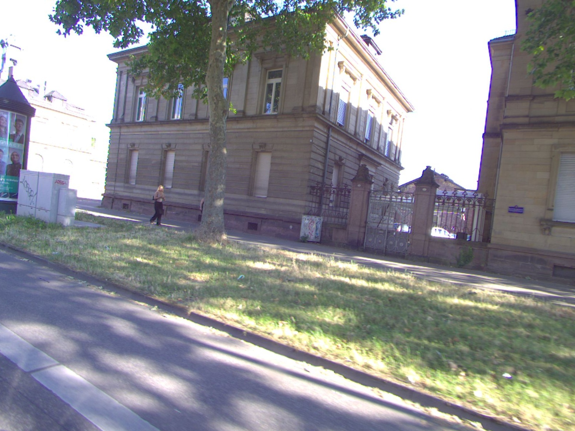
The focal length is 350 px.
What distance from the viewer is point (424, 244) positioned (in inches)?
500

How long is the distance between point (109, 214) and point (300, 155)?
37.1 feet

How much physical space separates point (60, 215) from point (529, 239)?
49.6 ft

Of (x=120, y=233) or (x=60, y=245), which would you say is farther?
(x=120, y=233)

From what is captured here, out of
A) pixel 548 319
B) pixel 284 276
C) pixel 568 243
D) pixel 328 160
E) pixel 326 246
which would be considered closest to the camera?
pixel 548 319

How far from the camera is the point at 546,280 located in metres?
10.5

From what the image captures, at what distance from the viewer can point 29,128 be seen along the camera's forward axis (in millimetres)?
15202

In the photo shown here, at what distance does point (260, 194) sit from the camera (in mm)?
17368

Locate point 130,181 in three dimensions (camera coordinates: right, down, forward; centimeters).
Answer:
(-1008, -208, 2341)

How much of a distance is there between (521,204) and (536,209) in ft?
1.43

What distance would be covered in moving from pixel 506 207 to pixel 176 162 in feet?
54.1

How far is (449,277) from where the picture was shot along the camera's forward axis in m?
9.54

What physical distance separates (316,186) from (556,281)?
9479 mm

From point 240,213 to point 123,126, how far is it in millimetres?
11460

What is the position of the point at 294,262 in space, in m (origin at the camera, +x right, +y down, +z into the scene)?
(0.17, 1.10, 8.56)

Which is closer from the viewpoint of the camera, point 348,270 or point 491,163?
point 348,270

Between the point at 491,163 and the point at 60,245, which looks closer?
the point at 60,245

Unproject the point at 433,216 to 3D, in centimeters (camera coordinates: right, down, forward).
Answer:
(540, 5, 1285)

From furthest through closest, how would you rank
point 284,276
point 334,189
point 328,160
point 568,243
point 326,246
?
1. point 334,189
2. point 328,160
3. point 326,246
4. point 568,243
5. point 284,276

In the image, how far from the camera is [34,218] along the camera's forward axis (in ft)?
37.7

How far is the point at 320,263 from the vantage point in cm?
910

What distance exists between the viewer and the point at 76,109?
162 feet

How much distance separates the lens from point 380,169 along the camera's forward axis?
2260 centimetres
